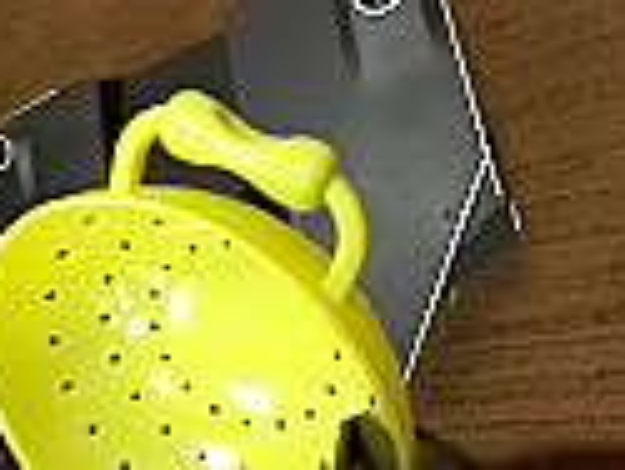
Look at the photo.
The offset in depth of the surface at (107, 302) relative to the surface at (357, 432) is 42 mm.
Seen from the camera, the yellow-green bowl at (152, 357) lies at a depth of 150 mm.
Out of the surface at (507, 322) and the surface at (232, 392), closest to the camera is the surface at (232, 392).
The distance between the camera and the surface at (417, 362) comes out to 381 mm.
From the viewpoint of this photo, the surface at (602, 432) is 633 mm away.
The surface at (232, 392) lies at a distance from the yellow-green bowl at (152, 357) of about 29 mm.
Looking through the camera, the surface at (37, 137) is about 607 mm away.
